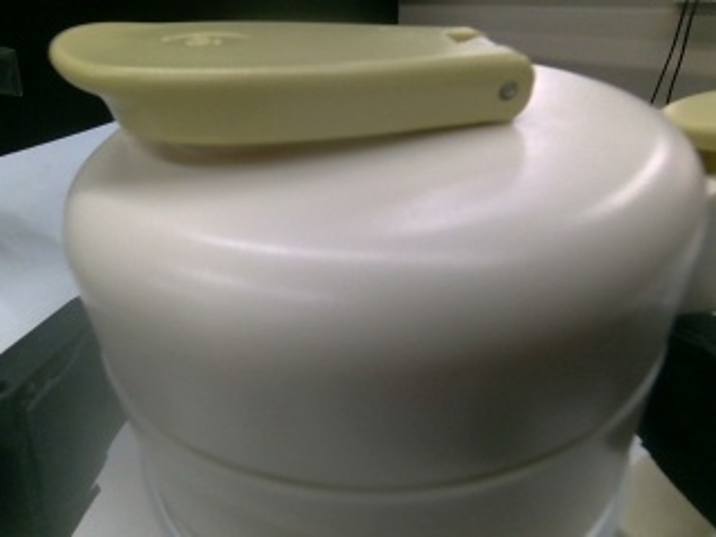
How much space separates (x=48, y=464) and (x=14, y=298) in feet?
0.706

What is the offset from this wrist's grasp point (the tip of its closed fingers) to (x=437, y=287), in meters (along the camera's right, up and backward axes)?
(0.006, 0.007, 0.072)

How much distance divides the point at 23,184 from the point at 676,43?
1363 mm

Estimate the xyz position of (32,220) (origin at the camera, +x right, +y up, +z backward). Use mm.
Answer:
(-210, 31, -296)

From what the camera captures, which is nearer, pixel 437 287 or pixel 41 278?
pixel 437 287

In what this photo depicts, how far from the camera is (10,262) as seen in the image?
25.4cm

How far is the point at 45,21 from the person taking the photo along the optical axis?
0.727m

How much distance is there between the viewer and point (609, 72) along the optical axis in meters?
1.260

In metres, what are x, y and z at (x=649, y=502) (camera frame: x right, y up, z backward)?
(0.079, -0.063, -0.137)

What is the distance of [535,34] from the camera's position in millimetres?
1293

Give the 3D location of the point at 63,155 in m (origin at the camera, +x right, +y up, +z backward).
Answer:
(-0.249, 0.096, -0.391)

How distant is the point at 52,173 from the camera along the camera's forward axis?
35.8 cm

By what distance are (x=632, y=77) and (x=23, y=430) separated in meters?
1.471

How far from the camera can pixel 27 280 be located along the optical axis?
24.0cm

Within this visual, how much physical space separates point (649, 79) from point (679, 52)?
75 mm

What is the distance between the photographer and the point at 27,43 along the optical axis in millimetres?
722

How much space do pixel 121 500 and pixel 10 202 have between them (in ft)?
0.895

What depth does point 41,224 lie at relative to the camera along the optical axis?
0.951 ft

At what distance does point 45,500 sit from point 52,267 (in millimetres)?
233

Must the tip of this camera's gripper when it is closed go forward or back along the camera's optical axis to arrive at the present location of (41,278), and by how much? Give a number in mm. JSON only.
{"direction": "forward", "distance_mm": 128}

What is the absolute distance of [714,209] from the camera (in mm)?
64
